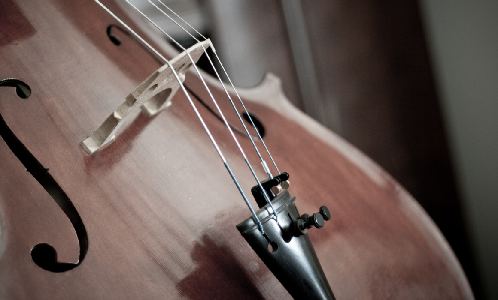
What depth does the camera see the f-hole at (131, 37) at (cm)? ~34.9cm
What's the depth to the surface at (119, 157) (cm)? ~26.2cm
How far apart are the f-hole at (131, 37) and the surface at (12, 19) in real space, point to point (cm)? ~8.8cm
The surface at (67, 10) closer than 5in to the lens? No
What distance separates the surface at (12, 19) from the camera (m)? ~0.291m
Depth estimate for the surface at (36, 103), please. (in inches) ~10.4in
